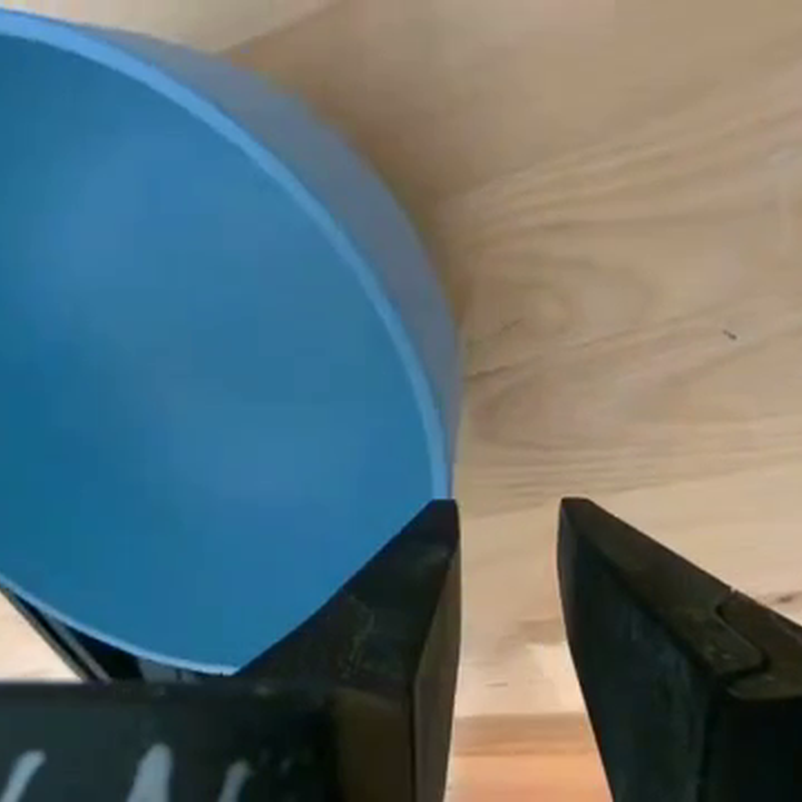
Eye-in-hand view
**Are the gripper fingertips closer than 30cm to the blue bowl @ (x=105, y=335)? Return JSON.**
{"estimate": true}

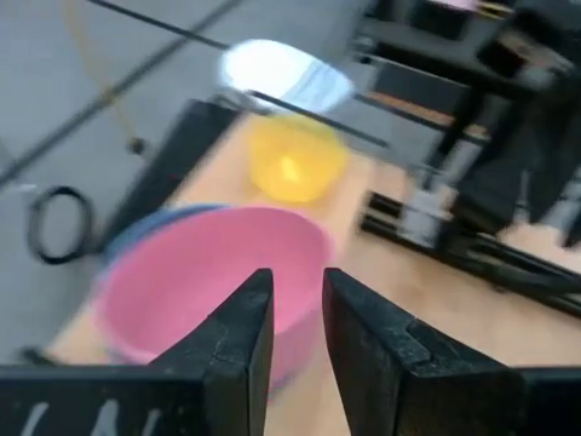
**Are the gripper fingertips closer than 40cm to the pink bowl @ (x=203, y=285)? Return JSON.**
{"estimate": true}

